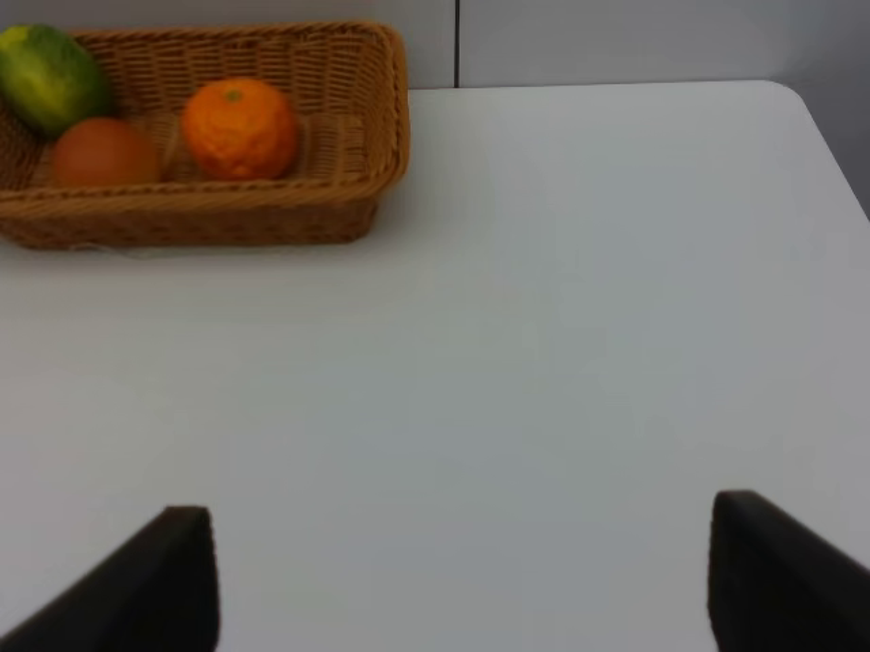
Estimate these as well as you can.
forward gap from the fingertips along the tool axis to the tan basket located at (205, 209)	382 mm.
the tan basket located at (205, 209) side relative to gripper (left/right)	Left.
